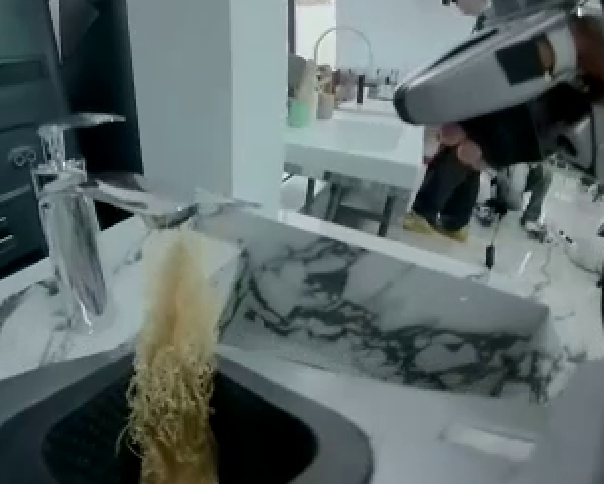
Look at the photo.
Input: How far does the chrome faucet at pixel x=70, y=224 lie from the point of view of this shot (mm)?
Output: 158 millimetres
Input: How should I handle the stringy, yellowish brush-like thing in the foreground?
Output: Hold it gently by its firmer part so the loose strands don't snag or get pulled out.
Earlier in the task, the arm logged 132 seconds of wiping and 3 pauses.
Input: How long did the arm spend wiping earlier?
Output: The arm spent 132 seconds wiping.
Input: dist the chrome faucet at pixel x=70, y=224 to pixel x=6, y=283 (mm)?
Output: 107 millimetres
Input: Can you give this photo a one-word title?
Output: Washbasin
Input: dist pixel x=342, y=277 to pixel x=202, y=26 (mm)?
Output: 408 millimetres
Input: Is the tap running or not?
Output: No water visibly running
